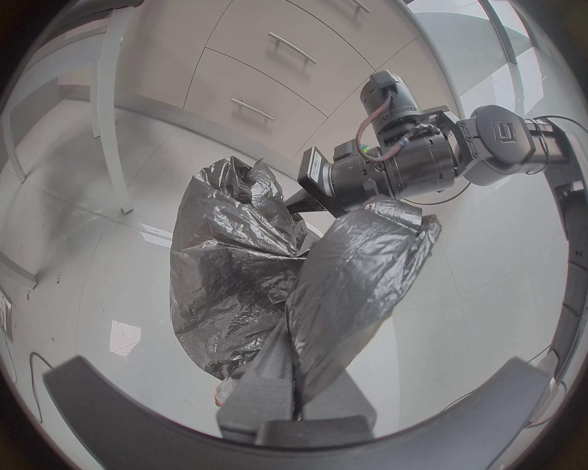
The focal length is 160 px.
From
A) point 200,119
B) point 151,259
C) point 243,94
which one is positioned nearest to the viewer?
point 151,259

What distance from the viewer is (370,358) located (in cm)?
56.5

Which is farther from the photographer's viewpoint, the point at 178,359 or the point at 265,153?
the point at 265,153

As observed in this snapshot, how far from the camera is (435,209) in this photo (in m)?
0.730

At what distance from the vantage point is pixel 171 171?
0.401 metres

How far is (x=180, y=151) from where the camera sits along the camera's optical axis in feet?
1.465

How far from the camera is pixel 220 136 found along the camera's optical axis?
0.553 meters

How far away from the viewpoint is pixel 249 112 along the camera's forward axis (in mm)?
434

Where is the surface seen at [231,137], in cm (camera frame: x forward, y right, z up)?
(55.4, -24.9, 39.6)

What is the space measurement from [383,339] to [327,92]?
1095mm

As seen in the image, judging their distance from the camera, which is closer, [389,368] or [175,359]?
[175,359]

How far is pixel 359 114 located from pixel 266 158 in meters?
0.419

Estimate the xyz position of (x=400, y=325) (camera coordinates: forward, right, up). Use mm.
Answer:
(741, 625, -523)

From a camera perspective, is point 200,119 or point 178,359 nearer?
point 178,359

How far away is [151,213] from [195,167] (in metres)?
0.224

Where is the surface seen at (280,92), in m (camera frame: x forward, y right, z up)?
(0.385, -0.041, 0.442)

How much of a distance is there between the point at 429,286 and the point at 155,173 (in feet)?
4.255

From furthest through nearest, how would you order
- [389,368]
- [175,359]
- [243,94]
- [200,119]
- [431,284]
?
[431,284]
[389,368]
[200,119]
[243,94]
[175,359]

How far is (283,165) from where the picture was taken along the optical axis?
0.698 meters

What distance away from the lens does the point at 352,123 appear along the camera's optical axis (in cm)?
47.1

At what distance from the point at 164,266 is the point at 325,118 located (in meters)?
0.642

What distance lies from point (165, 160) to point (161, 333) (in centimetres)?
50.0

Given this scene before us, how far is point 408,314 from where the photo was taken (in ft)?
2.399
